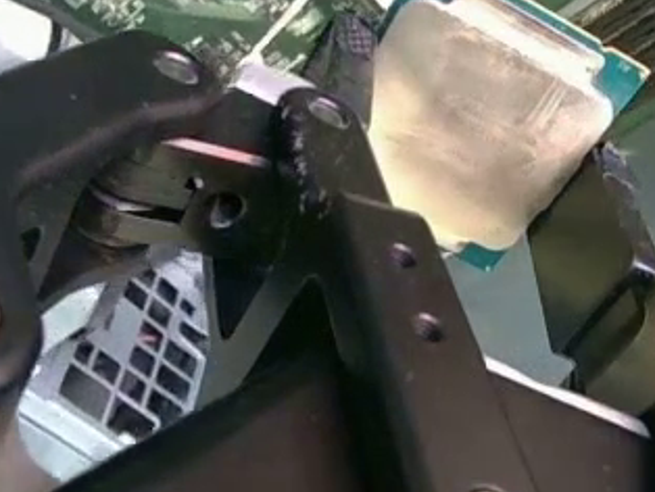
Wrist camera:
In this image, the depth of point (11,463) is roughly 6.7 centimetres.
The depth of point (44,413) is 29.7 centimetres.
The camera's distance to point (313,432) comes out to 7.2 centimetres.
The distance between the lens and point (280,297) is 9.7 centimetres.
Along the camera's viewing axis, point (295,370) is 7.9 centimetres out.
The image puts point (228,236) at a depth of 10.9 centimetres.
From the viewpoint of this photo, point (359,165) is 10.4 centimetres away.
